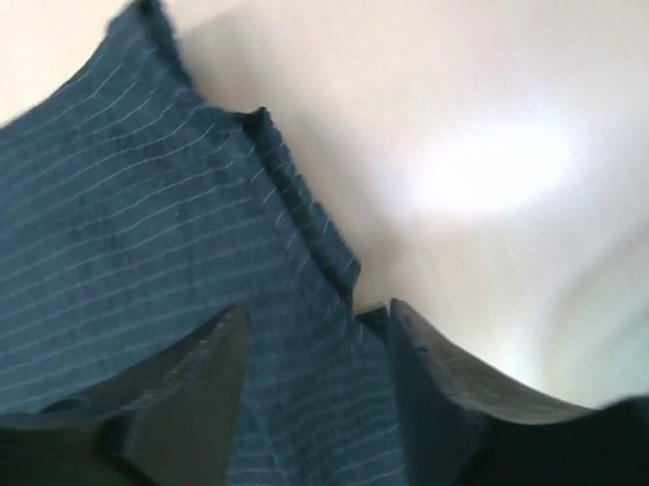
Query: does the camera sit more than 500 millimeters from the point at (567, 38)
Return a boolean.
Result: false
Query: The point at (318, 140) — depth? Reply in plain English.
Result: 288 millimeters, roughly.
Query: please estimate depth for the point at (444, 447)
Reply in plain English.
Result: Around 75 millimeters.
Query: i need the depth for the point at (364, 174)
Reply in plain English.
Result: Approximately 283 millimeters.
Query: What's the depth of the point at (597, 313) in this frame? Reply in plain English.
Result: Around 261 millimeters.
Query: Work out how far the point at (629, 87) is from the camera's viewpoint. Reply in plain English.
Result: That's 255 millimeters.
Query: Tell me the distance from the viewpoint to the point at (385, 420). Reply in plain English.
Result: The camera is 271 millimeters from the point at (385, 420).
